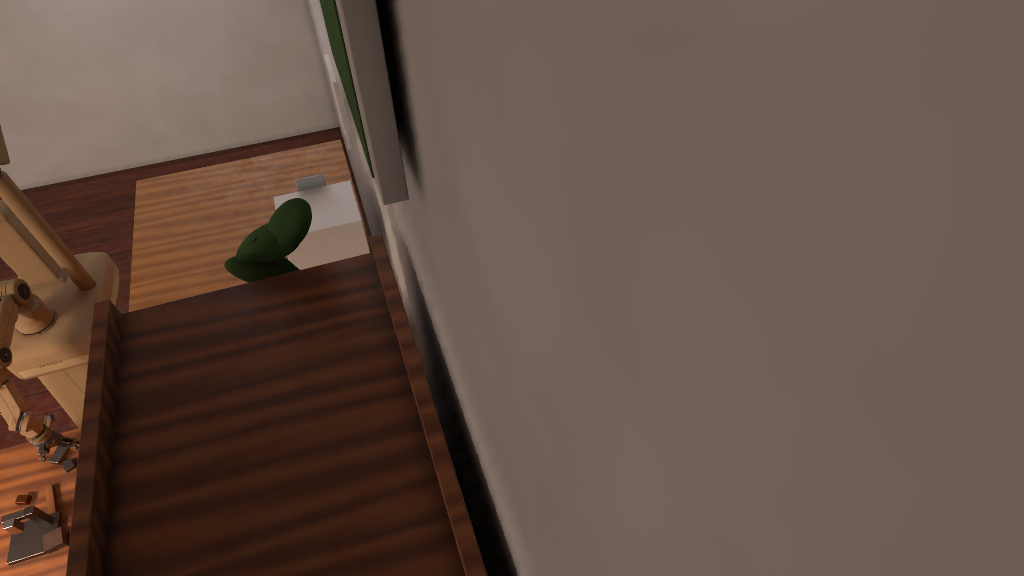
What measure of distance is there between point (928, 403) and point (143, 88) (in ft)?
14.940

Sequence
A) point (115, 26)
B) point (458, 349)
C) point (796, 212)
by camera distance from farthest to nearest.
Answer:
point (115, 26) → point (458, 349) → point (796, 212)

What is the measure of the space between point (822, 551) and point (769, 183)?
0.277 feet

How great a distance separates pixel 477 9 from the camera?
0.285 meters

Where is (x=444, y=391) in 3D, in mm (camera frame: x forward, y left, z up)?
(1178, 132, -202)

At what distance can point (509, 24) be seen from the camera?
0.247 m

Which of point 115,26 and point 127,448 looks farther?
point 115,26

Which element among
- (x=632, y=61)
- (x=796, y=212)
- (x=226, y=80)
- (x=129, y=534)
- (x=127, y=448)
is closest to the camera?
(x=796, y=212)

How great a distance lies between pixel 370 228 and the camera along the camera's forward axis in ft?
11.680

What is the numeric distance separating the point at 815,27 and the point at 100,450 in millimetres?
1046

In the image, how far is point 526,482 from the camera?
512mm

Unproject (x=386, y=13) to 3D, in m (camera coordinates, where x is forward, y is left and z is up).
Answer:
(0.580, 0.121, 0.264)

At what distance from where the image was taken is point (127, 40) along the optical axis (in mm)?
3544

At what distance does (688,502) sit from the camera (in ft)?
0.659

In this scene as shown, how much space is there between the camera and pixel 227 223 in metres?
1.939

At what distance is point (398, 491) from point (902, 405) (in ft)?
2.774

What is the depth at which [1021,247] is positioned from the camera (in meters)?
0.078

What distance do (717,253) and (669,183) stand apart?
25 millimetres

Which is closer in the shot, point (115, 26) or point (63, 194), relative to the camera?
point (115, 26)

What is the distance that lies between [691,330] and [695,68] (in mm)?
70

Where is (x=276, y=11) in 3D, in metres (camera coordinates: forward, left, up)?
(3.706, 1.449, 1.702)

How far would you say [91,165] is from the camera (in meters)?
4.015

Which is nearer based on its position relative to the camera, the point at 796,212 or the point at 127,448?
the point at 796,212
